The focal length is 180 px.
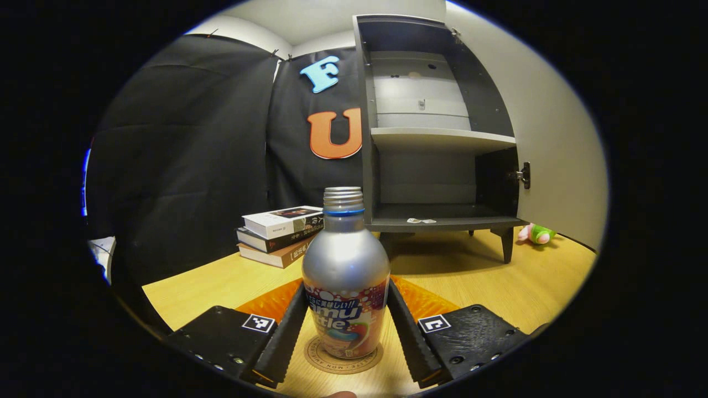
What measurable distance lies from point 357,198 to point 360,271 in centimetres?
4.8

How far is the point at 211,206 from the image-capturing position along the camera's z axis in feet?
2.03

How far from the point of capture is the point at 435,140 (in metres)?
0.32

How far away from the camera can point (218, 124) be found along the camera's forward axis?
0.60m

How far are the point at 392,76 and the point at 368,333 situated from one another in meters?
0.81

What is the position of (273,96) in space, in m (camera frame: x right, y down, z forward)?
(-0.470, -0.716, 0.815)

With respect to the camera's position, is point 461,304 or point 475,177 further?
point 475,177

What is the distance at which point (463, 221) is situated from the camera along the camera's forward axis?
0.30 metres

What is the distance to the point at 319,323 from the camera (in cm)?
9.8

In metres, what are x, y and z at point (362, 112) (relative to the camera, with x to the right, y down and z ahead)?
(0.021, -0.188, 0.293)

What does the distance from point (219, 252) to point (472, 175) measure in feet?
3.66

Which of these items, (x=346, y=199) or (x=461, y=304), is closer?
(x=346, y=199)

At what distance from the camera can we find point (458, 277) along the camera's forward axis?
0.967 ft

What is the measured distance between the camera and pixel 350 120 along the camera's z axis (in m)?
0.76

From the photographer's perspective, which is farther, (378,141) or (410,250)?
(410,250)

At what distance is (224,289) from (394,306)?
1.136ft

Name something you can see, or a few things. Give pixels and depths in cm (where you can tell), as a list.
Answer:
- cabinet leg [508, 242]
- silver bottle [344, 265]: 9.2 cm
- dark cabinet [437, 138]: 30.2 cm
- round brown coaster [341, 364]

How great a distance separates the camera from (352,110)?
0.76 m
